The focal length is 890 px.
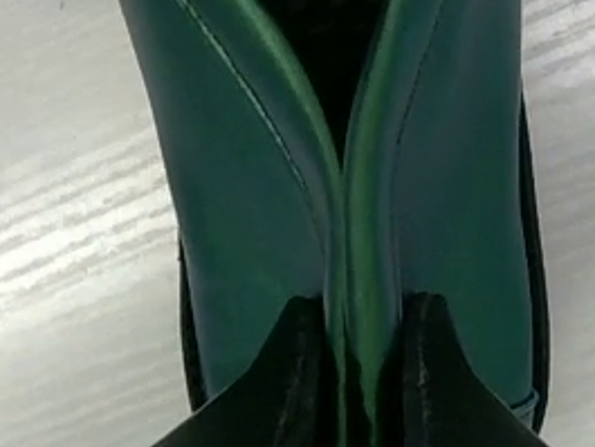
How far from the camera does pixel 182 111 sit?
151 mm

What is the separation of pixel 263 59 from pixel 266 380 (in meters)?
0.046

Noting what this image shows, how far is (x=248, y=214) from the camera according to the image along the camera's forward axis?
147 millimetres

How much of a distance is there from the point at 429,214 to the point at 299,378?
0.145 feet

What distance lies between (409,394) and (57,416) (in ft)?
0.475

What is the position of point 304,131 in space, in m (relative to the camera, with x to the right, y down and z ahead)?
(0.001, -0.013, 0.126)

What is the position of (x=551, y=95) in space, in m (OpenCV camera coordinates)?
(0.057, -0.029, 0.194)

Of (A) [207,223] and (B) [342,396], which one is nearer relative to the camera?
(B) [342,396]

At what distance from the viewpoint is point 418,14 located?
12.2cm

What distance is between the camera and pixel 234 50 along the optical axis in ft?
0.422

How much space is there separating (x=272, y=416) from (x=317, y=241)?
41 mm

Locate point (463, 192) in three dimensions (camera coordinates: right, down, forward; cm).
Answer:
(2.8, -0.5, 14.8)

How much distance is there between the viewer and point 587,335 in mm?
200

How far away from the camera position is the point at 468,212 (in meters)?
0.150

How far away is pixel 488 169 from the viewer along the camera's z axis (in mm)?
155

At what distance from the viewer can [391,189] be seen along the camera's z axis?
0.407 ft

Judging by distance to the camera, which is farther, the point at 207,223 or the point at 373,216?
the point at 207,223

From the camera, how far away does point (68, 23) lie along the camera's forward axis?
0.689ft

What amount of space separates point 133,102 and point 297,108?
3.64 inches

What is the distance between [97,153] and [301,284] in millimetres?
90
